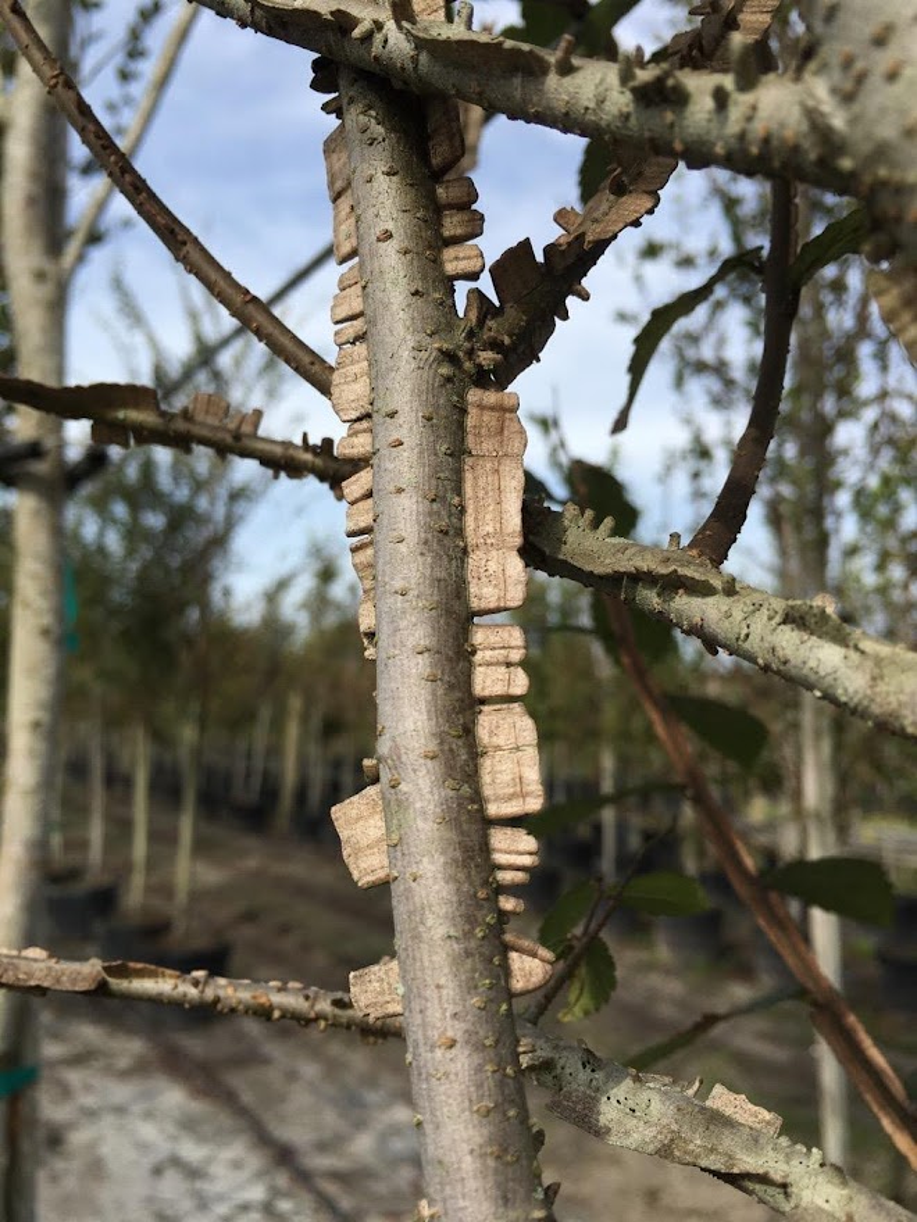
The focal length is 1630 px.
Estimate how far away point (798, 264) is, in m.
0.812
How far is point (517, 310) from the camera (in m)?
0.720
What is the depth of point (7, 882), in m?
1.793
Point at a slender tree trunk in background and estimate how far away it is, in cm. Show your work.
Location: (824, 921)
Edges: (812, 696), (837, 1162)
Apparent size = sqrt((837 - 812)**2 + (1162 - 696)**2) = 467 px
Real size ~ 75.0 cm
Distance = focal length * real size / apparent size = 1630 * 75.0 / 467 = 261.8 cm
